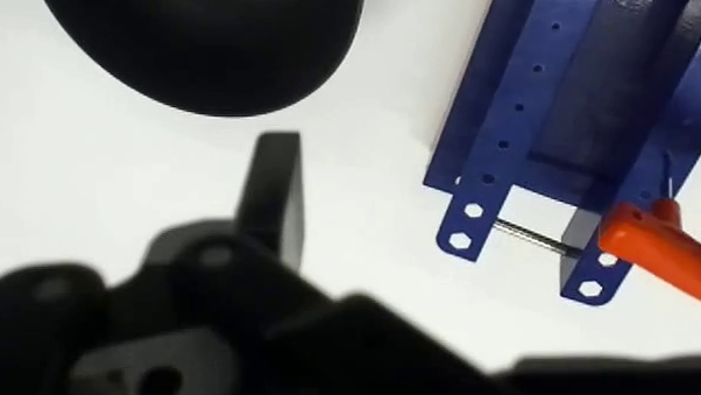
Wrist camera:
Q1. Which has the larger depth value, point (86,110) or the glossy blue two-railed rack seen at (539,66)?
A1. point (86,110)

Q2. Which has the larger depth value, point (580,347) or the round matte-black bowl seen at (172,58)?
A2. point (580,347)

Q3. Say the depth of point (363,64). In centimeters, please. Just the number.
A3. 49

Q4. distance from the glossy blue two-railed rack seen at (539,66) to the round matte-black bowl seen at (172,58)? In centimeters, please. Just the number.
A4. 21

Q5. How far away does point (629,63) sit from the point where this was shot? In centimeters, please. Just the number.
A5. 43

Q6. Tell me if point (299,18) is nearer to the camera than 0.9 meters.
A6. Yes.

